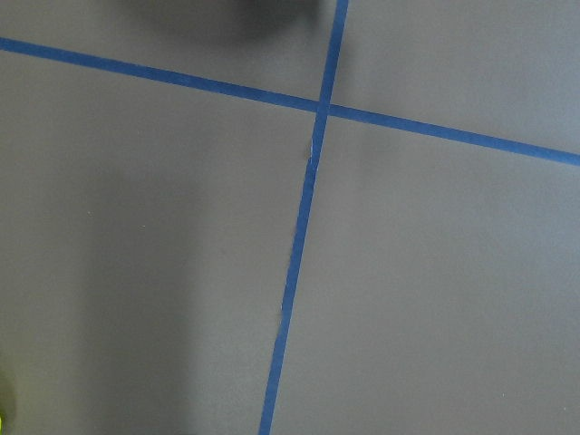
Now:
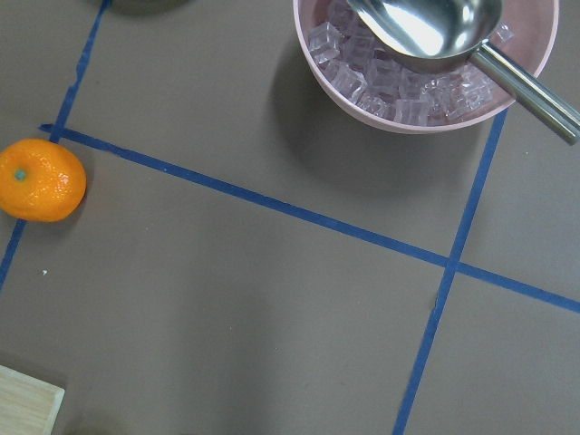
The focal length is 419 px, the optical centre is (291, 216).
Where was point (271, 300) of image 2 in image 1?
[131, 174]
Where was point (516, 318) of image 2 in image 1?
[396, 155]
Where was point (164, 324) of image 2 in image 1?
[13, 219]
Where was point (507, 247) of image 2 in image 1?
[379, 82]
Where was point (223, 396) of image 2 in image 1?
[96, 286]
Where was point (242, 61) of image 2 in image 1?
out of view
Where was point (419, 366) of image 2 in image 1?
[302, 220]
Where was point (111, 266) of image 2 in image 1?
out of view
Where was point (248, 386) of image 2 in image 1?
[122, 271]
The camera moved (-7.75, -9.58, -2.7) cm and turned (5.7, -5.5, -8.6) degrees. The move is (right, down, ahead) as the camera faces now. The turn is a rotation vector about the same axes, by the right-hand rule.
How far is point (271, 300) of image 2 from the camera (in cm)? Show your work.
Match in image 1: (131, 174)
Lens distortion: small
With the camera's turn undone = (131, 174) rotated by (-5.7, 5.5, 8.6) degrees = (181, 197)
Parallax in y = 197 − 300 = -103 px
Pixels from centre = 197 − 216 = -19 px
Depth = (focal length × move down − pixels from centre × move ahead) ÷ parallax = (419 × (-9.58) − (-19) × (-2.7)) ÷ (-103) = (-4014.02 − 51.3) ÷ (-103) = -4065.32 ÷ (-103) = 39.5 cm
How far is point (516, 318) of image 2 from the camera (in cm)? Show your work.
Match in image 1: (396, 155)
Lens distortion: small
With the camera's turn undone = (396, 155) rotated by (-5.7, 5.5, 8.6) degrees = (444, 216)
Parallax in y = 216 − 318 = -102 px
Pixels from centre = 216 − 216 = 0 px
Depth = (focal length × move down − pixels from centre × move ahead) ÷ parallax = (419 × (-9.58) − 0 × (-2.7)) ÷ (-102) = (-4014.02 − 0) ÷ (-102) = -4014.02 ÷ (-102) = 39.4 cm
